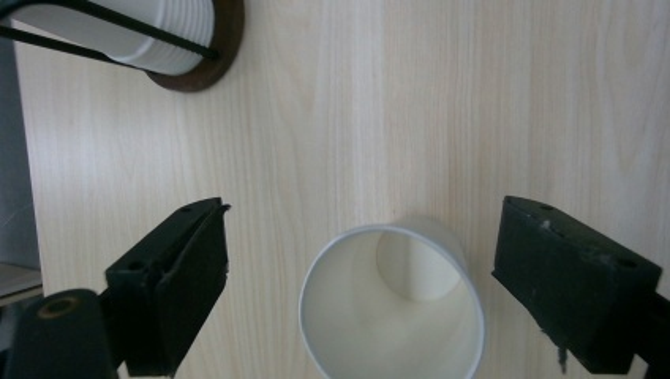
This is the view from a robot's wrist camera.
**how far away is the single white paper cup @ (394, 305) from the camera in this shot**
around 8.4 inches

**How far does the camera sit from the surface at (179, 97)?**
around 11.1 inches

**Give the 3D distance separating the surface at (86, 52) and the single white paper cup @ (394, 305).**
around 10.2 inches

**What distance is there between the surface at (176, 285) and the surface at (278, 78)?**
around 7.9 inches

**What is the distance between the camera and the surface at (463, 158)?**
around 7.9 inches

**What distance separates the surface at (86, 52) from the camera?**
around 8.8 inches

